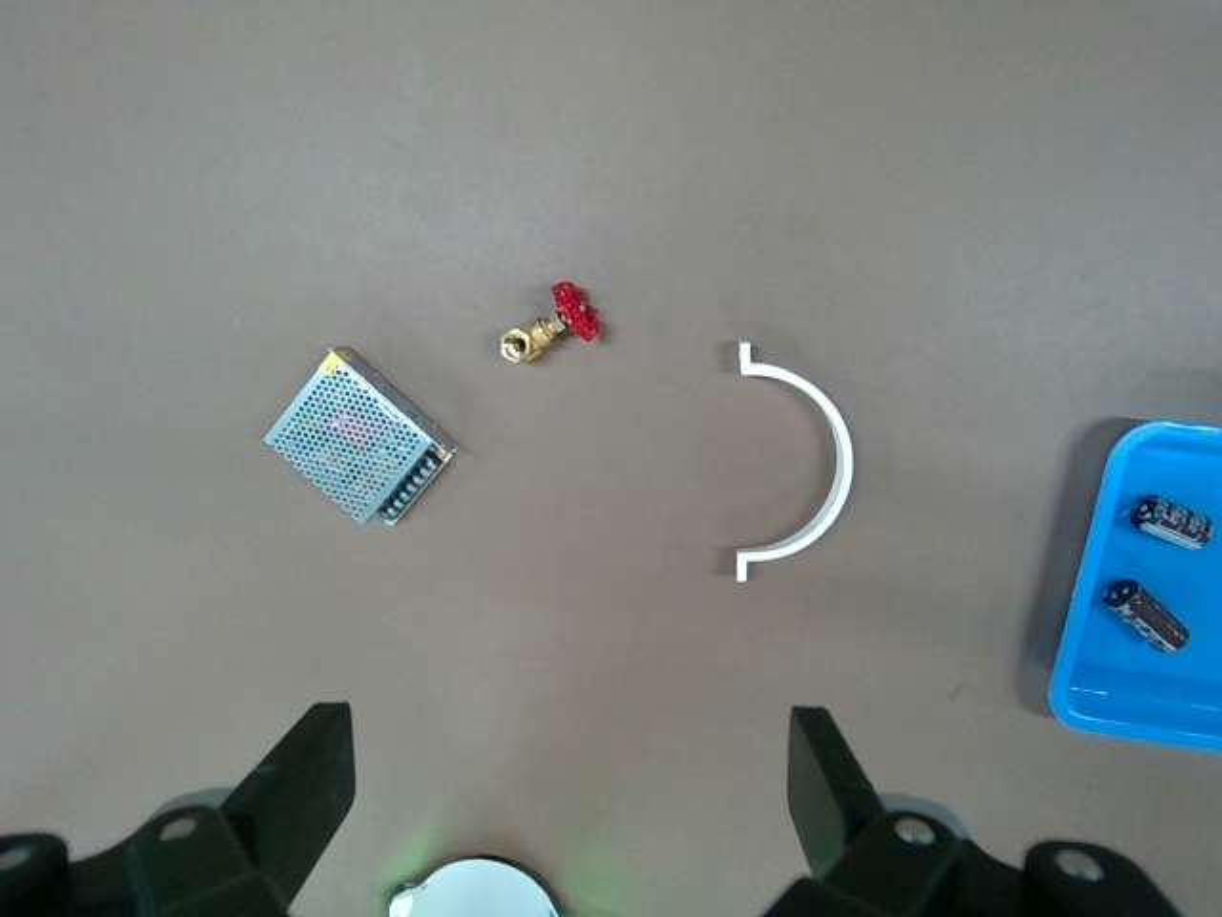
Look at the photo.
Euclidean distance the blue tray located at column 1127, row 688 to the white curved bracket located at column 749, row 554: 352 millimetres
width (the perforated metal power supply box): 126 millimetres
